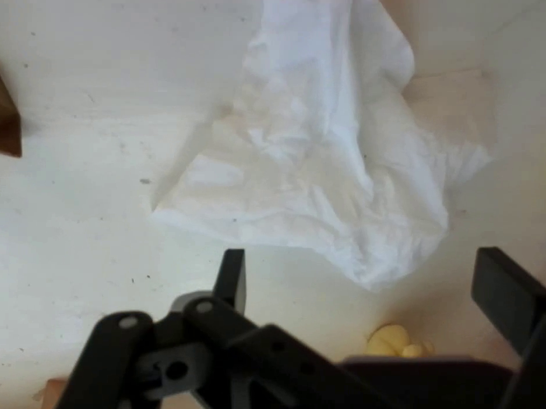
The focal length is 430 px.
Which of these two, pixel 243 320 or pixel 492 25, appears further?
pixel 492 25

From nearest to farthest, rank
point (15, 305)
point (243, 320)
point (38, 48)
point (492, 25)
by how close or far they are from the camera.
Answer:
1. point (243, 320)
2. point (38, 48)
3. point (492, 25)
4. point (15, 305)

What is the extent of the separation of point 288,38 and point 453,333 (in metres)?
0.30

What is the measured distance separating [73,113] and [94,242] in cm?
8.3

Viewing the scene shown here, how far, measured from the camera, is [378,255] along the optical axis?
0.977 feet

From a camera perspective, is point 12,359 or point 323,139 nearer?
point 323,139

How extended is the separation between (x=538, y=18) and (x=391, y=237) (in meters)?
0.16

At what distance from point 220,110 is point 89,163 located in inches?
3.17

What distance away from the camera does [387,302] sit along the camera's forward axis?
13.64 inches

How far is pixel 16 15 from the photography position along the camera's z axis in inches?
8.06

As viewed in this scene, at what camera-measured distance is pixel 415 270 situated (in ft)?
1.09

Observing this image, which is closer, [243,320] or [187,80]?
[243,320]

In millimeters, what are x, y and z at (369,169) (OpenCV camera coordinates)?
(62, -22, 272)

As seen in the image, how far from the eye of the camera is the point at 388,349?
0.34 meters

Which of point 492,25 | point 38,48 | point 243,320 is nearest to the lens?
point 243,320

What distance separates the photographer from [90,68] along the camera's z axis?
222 mm

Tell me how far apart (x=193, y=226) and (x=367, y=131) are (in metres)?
0.12

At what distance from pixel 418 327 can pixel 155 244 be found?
0.24 m

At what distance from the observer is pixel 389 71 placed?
0.826 ft

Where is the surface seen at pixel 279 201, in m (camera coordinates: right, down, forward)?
(0.004, -0.002, 0.258)

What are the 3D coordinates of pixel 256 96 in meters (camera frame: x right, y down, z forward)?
(-0.009, -0.062, 0.244)

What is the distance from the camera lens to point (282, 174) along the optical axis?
10.07 inches

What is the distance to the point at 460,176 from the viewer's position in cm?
29.6
